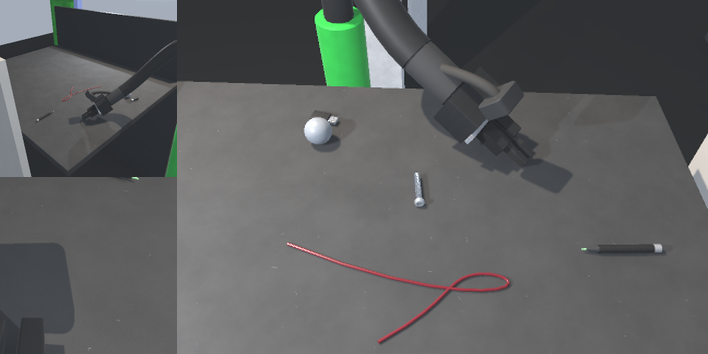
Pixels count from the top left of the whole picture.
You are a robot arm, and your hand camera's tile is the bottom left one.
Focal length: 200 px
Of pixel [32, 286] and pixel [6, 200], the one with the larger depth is pixel [6, 200].
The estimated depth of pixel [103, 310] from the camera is 4.2 inches.
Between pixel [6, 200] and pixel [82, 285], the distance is 4.0 inches.
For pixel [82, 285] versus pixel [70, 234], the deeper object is pixel [70, 234].
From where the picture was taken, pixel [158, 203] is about 6.4 inches away.
